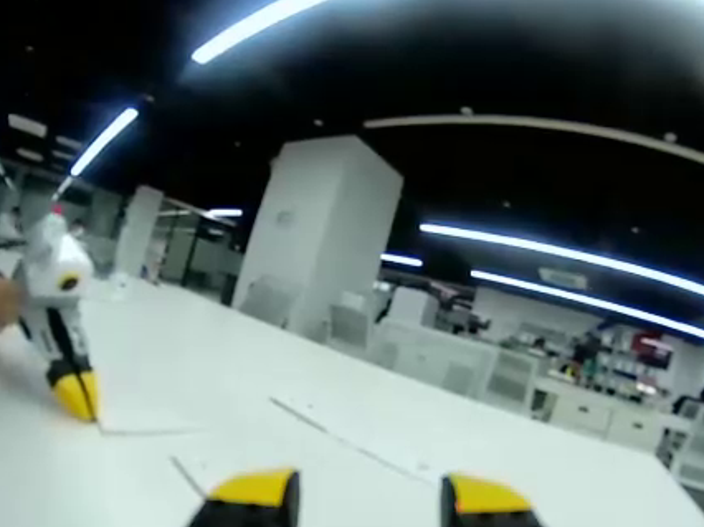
**Question:** Checking: how far is the surface at 580,526 from my camera right now? In m, please. Leave out the unit.
**Answer:** 0.23

**Question:** the surface at 456,465 further than 0.2 meters from cam
Write 1 for yes and 0 for no.
**Answer:** 1

**Question:** Which is at less depth: the surface at 432,242 or the surface at 286,237?
**Answer:** surface at 286,237

**Question:** Depth of the surface at 311,432 from the viewer? In m, please. Leave out the unit.
**Answer:** 0.40

**Question:** Report the depth value at the surface at 294,86. In m, please. Leave out the unit.
**Answer:** 2.79

